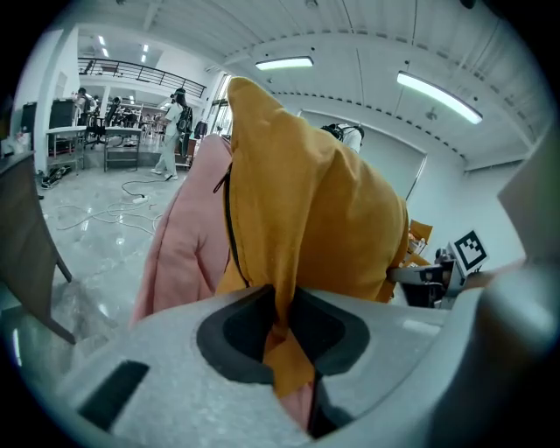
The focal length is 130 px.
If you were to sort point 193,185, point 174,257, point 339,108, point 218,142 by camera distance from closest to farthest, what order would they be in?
point 174,257
point 193,185
point 218,142
point 339,108

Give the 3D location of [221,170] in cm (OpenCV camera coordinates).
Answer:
(-14.2, -12.6, 30.4)

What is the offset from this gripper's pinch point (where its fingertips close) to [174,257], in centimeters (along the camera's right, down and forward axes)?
(-19.9, 1.5, 9.2)

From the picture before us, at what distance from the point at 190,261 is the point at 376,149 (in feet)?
12.672

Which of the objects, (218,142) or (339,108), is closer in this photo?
(218,142)

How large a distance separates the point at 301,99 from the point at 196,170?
4.392 m

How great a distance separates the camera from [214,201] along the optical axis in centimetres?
28.0

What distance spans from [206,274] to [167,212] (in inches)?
6.14

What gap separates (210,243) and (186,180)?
0.155m

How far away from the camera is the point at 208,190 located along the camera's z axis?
276 mm

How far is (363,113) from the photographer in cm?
231.5

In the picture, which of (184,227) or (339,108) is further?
(339,108)

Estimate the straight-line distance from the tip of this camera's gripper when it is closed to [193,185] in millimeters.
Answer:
283

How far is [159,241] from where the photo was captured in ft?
0.640

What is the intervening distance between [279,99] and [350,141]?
3.733 meters

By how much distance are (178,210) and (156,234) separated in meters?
0.065

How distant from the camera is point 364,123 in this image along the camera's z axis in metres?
2.412

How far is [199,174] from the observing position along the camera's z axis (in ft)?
0.901

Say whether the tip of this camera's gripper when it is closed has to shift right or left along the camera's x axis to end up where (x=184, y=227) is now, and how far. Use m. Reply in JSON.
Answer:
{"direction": "left", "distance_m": 0.194}

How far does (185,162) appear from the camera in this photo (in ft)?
8.539

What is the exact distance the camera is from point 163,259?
0.186 m

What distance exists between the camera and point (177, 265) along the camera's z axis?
7.89 inches

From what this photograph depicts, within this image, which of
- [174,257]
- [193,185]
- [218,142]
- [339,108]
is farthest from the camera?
[339,108]

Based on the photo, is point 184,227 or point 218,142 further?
point 218,142

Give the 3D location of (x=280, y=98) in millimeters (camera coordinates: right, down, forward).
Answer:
(60, -3810, 3247)

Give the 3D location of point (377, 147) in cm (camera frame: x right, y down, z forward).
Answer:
(238.3, -176.2, 250.2)
